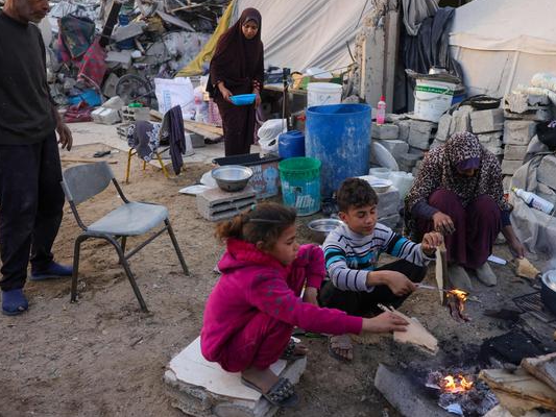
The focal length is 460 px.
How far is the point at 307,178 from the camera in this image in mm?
4813

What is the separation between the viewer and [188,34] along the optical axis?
13.6 metres

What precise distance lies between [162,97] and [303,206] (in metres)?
6.40

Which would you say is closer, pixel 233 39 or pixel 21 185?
pixel 21 185

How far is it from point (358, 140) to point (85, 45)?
9.93 m

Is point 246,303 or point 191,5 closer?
point 246,303

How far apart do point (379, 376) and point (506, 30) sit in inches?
224

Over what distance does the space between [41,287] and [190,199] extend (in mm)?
2220

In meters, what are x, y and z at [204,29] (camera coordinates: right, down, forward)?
(-2.31, -5.67, 14.70)

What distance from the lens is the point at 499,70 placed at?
6.28 meters

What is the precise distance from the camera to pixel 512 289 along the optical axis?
142 inches

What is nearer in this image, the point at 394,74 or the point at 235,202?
the point at 235,202

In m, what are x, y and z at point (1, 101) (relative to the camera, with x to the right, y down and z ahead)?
(-1.78, -0.69, 3.06)

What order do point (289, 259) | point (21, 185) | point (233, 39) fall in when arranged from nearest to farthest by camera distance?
point (289, 259)
point (21, 185)
point (233, 39)

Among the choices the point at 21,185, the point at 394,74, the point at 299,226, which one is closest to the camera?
the point at 21,185

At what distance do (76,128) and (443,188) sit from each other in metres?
8.74

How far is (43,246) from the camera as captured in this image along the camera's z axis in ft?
12.2

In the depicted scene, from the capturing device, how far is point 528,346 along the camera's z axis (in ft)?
8.87

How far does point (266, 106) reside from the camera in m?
8.75

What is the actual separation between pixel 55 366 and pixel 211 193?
256cm

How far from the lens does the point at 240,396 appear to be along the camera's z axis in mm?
2286

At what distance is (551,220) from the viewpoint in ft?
14.1

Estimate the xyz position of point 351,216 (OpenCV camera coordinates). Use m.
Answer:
(0.43, 0.05, 2.72)
